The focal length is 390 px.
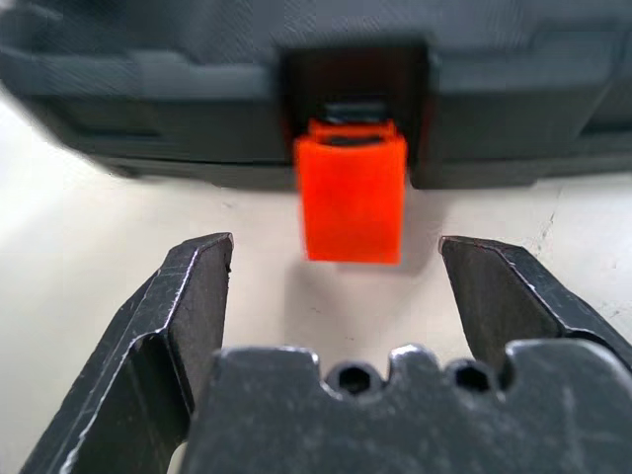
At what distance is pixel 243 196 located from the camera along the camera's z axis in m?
0.146

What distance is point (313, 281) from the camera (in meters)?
0.128

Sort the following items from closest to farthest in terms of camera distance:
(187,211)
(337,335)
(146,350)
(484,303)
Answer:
(146,350), (484,303), (337,335), (187,211)

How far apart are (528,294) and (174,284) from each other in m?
0.062

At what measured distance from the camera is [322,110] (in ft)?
0.314

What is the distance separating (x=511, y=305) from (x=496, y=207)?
59mm

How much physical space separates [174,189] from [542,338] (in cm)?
13.3

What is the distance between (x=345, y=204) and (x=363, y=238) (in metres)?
0.012

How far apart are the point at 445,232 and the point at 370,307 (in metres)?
0.034

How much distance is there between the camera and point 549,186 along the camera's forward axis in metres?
0.122

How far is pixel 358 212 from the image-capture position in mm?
102

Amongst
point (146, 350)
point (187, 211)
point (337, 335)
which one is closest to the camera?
point (146, 350)

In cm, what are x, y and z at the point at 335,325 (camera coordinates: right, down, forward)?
(0.8, 2.8, 12.1)

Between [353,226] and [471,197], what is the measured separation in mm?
48

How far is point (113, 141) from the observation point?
0.118m

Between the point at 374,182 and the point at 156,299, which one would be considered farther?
the point at 374,182

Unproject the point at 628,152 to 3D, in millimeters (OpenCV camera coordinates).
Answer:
(86, -22, 104)

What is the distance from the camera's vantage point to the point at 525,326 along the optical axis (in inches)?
2.68

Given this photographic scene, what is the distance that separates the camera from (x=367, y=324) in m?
0.120

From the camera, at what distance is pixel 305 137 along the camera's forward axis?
10.2 centimetres

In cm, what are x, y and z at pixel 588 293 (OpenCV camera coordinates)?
(7.9, 1.7, 10.9)

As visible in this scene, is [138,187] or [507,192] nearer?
[507,192]

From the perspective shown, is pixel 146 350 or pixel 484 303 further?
pixel 484 303
